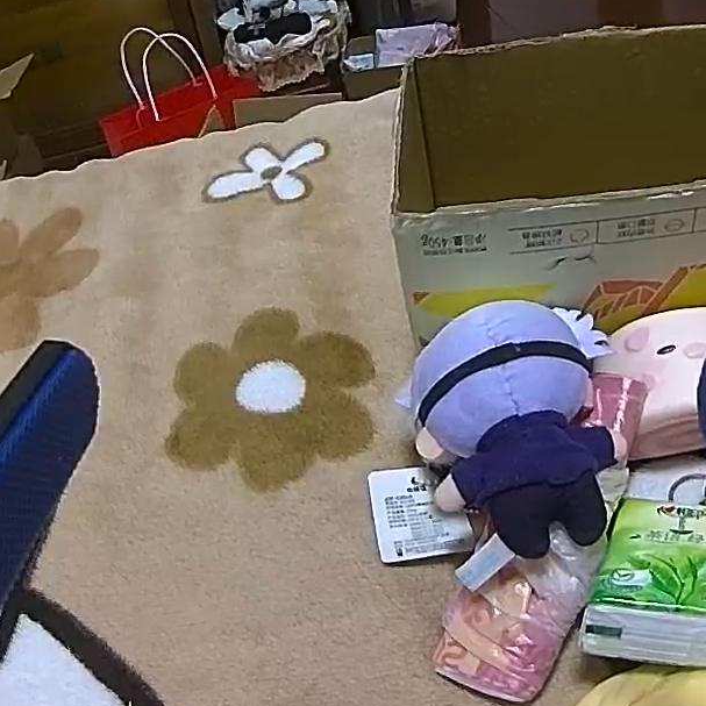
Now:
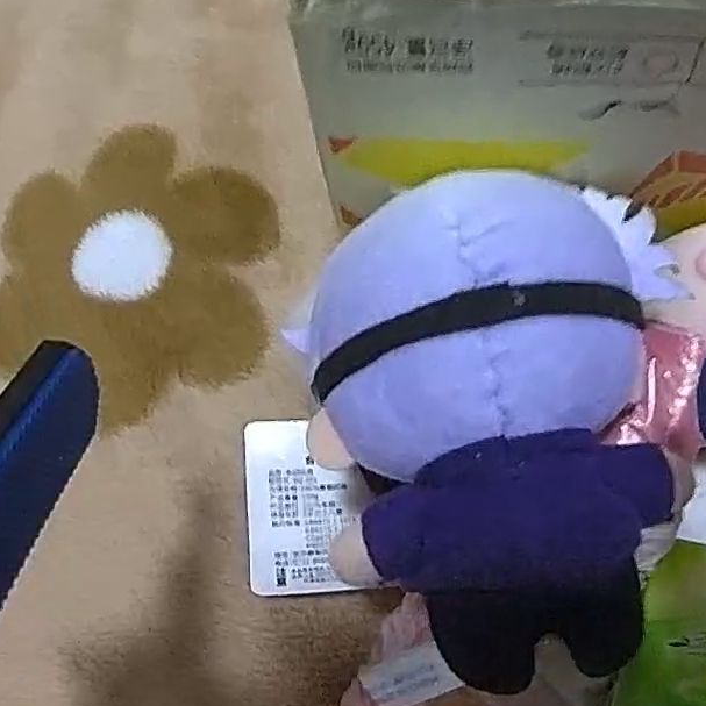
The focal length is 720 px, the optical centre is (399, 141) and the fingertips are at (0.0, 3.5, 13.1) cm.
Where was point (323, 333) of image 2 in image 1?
[420, 388]
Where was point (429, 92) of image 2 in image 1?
[465, 263]
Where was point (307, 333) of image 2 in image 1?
[410, 395]
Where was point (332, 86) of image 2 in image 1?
[415, 264]
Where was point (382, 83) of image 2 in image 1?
[441, 260]
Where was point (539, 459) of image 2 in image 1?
[536, 426]
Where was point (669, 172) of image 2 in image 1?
[600, 295]
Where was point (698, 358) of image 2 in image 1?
[629, 390]
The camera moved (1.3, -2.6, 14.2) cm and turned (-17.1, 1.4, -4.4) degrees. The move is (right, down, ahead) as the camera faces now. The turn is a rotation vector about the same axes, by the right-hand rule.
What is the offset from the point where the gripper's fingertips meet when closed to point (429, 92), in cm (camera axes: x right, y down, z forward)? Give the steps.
Same point in image 1: (465, 263)
Lens distortion: small
Corrected for the turn = (465, 263) rotated by (17.1, -1.4, 4.4) degrees = (446, 51)
Shift in y = 51 - 92 = -41 px
Pixels from centre = 51 - 141 = -90 px
Depth = (focal length * move down - pixels from centre * move ahead) / shift = (720 * (-2.6) - (-90) * 14.2) / (-41) = (-1872 - (-1278)) / (-41) = -594 / (-41) = 14.5 cm
Right of the camera = (x - centre x) * depth / focal length = (429 - 399) * 14.5 / 720 = 0.6 cm
Down from the camera = (y - centre y) * depth / focal length = (92 - 141) * 14.5 / 720 = -1.0 cm
From the fingertips = (right, down, depth) - fingertips = (0.6, -1.0, 14.5) - (0.0, 3.5, 13.1) = (0.6, -4.5, 1.4) cm
Between the fingers? no
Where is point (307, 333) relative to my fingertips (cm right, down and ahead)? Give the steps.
Same point in image 1: (410, 395)
Lens distortion: too large to triangulate
Depth by eye ≈ 15.6 cm
Right of the camera = (x - centre x) * depth / focal length = (307 - 399) * 15.6 / 720 = -2.0 cm
Down from the camera = (y - centre y) * depth / focal length = (333 - 141) * 15.6 / 720 = 4.2 cm
From the fingertips = (right, down, depth) - fingertips = (-2.0, 4.2, 15.6) - (0.0, 3.5, 13.1) = (-2.0, 0.7, 2.5) cm
Between the fingers? no
